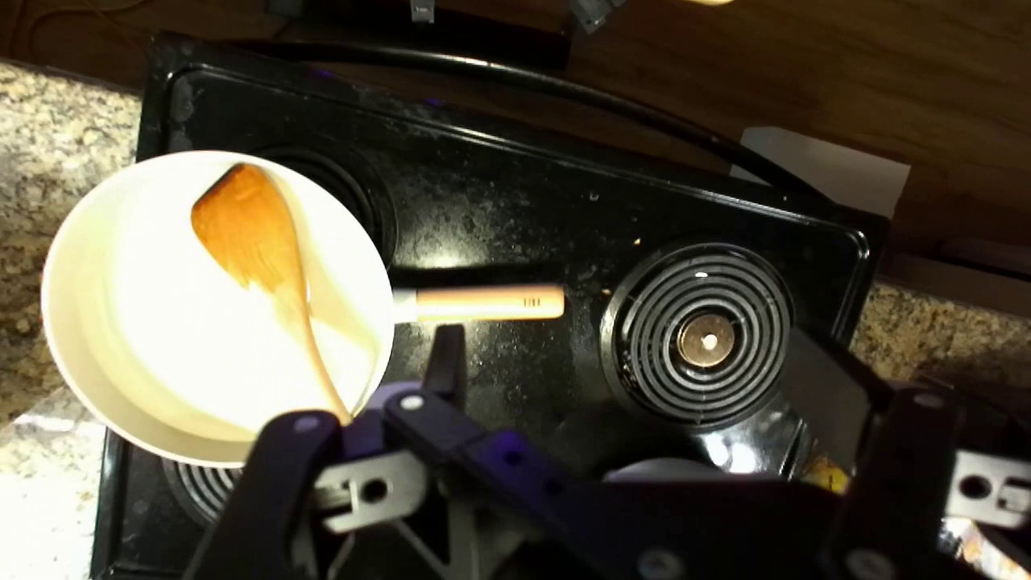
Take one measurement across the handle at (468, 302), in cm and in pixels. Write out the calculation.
True size ~ 15.8 cm
Edges: (395, 304), (564, 301)
Apparent size = sqrt((564 - 395)**2 + (304 - 301)**2) = 169 px
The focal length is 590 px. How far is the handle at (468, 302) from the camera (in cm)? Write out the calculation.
Distance = focal length * true size / apparent size = 590 * 15.8 / 169 = 55.2 cm
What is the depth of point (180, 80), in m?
0.547
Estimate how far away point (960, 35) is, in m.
1.598
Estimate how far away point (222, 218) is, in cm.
53.4
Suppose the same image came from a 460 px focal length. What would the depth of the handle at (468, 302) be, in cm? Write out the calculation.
Distance = focal length * true size / apparent size = 460 * 15.8 / 169 = 43.0 cm
